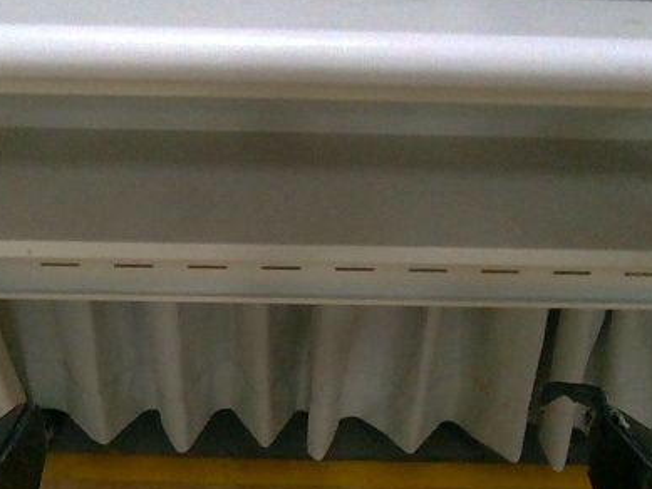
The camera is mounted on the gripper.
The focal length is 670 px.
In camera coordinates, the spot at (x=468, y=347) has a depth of 94.6 cm.
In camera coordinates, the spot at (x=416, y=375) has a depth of 92.8 cm.
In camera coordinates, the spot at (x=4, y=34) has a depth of 28.8 cm.
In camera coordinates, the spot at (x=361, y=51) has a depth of 30.8 cm.
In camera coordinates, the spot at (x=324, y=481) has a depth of 89.6 cm.
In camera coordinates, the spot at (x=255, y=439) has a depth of 93.0 cm.
